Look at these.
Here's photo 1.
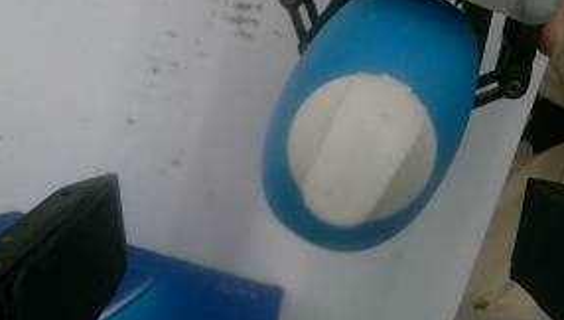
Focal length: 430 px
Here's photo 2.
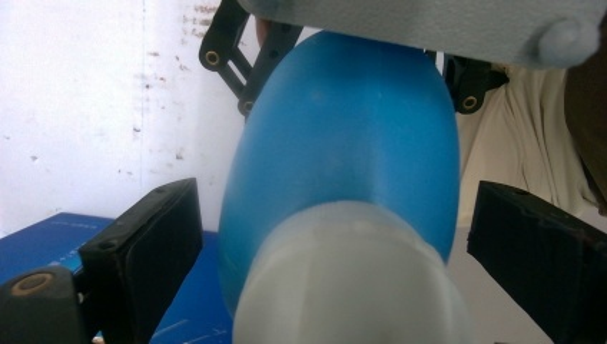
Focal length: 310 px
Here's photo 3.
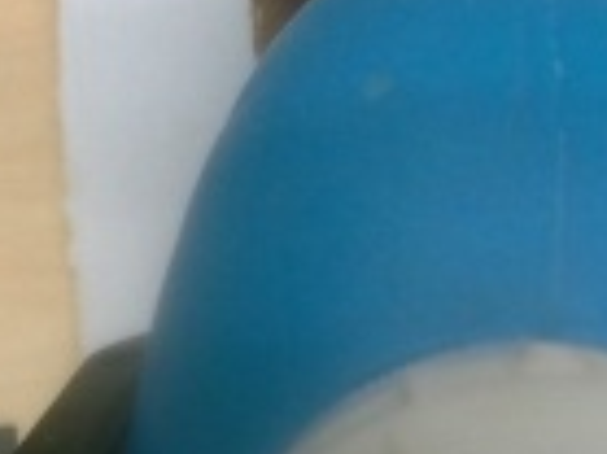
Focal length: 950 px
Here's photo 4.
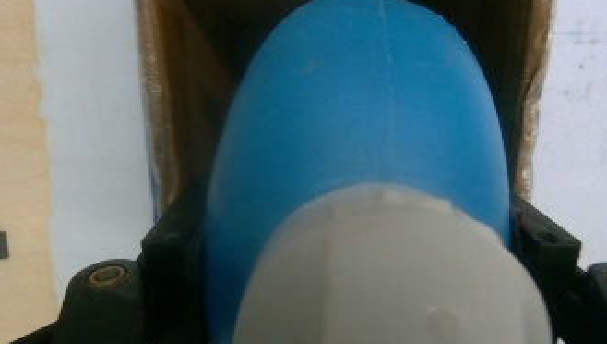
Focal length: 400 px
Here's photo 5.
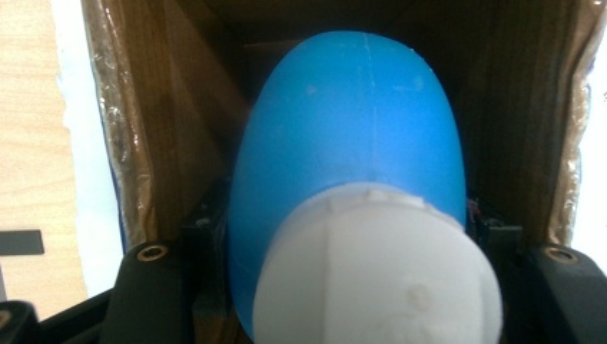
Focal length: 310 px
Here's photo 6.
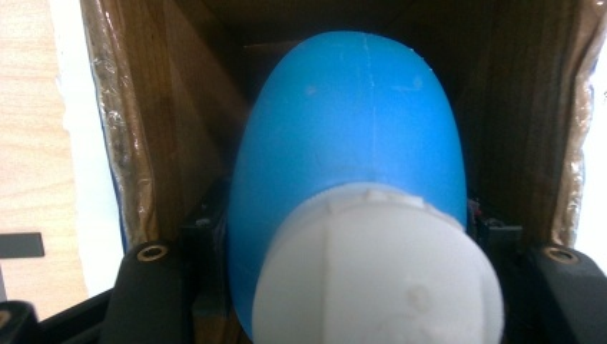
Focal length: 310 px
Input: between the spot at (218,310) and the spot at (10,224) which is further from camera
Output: The spot at (10,224)
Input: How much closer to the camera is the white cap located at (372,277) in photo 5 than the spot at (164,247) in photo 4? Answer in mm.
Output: 21 millimeters
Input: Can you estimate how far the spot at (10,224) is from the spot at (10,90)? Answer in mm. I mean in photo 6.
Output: 107 millimeters
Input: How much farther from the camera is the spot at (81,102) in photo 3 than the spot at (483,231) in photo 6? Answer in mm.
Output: 419 millimeters
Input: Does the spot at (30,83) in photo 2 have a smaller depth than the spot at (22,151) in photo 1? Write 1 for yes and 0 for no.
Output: 1
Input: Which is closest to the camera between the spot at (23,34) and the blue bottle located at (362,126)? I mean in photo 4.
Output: The blue bottle located at (362,126)
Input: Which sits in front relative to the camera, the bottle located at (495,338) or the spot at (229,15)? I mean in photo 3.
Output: The bottle located at (495,338)
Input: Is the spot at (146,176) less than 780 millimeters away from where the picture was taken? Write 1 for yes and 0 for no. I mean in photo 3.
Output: 1
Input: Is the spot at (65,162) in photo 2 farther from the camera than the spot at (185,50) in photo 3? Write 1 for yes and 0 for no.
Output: 0
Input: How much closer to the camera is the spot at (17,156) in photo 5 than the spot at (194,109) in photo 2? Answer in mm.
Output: 73 millimeters
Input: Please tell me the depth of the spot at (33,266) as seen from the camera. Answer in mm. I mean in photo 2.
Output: 243 millimeters
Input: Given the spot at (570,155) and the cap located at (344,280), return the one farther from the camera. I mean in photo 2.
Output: The spot at (570,155)
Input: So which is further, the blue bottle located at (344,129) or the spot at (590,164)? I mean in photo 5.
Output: The spot at (590,164)
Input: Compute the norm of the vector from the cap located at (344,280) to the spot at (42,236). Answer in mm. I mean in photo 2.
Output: 340 millimeters
